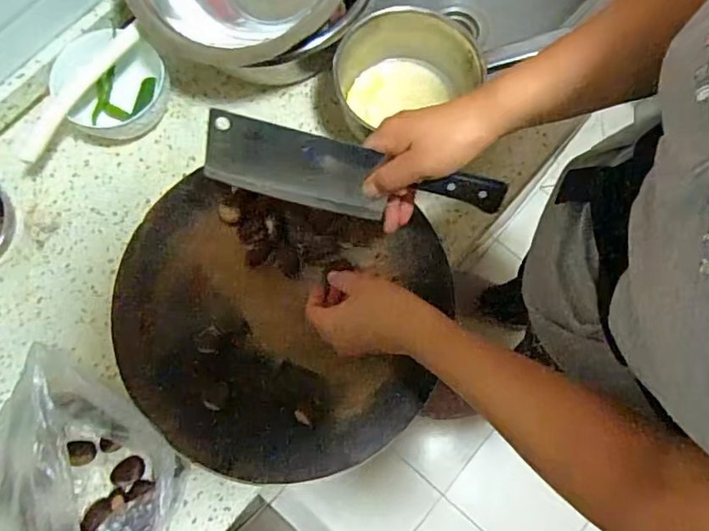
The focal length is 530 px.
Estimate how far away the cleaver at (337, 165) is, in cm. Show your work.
Edge pixels: (205, 138), (495, 212)
Actual span ≈ 27.4 cm
Span in the image = sqrt((495 - 205)^2 + (212 - 138)^2) = 299 px
Distance = focal length * actual span / span in the image = 530 * 27.4 / 299 = 48.6 cm
